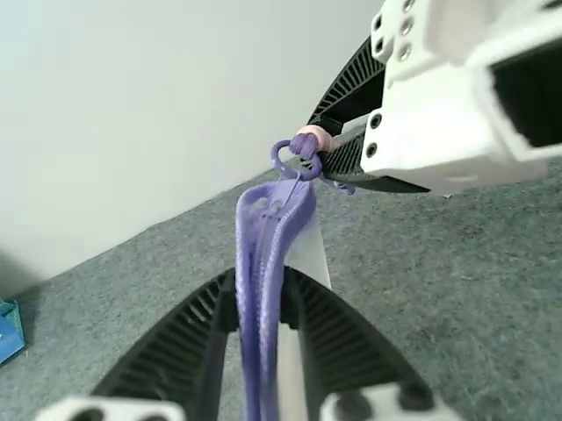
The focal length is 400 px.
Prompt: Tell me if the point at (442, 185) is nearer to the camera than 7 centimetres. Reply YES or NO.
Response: NO

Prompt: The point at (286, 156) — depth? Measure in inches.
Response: about 22.2 inches

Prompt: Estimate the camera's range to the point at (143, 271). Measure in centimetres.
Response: about 49.8 centimetres

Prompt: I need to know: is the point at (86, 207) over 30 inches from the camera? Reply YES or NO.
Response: NO

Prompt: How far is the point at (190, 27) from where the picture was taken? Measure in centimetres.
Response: about 44.4 centimetres

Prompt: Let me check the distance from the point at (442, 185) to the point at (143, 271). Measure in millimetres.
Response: about 436 millimetres

